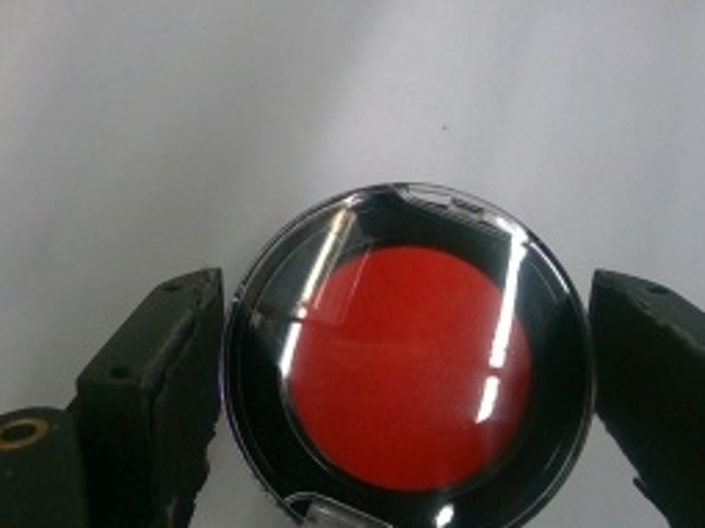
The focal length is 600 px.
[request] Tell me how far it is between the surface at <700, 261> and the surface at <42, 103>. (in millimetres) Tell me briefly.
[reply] 175 mm
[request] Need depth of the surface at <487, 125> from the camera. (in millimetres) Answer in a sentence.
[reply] The depth is 161 mm.
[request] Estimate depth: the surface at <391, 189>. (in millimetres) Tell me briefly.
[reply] About 92 mm.
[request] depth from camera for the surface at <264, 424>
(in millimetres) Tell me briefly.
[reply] Maybe 83 mm.
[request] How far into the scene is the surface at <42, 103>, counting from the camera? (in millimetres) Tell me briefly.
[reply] Roughly 157 mm.
